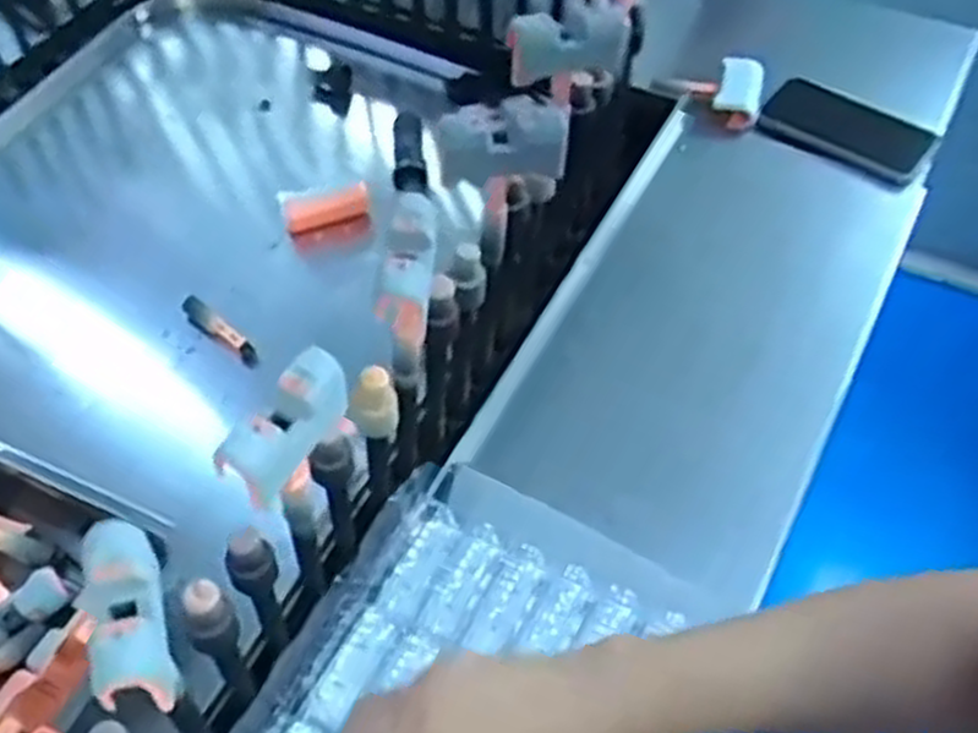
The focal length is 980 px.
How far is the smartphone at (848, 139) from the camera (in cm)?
89.3
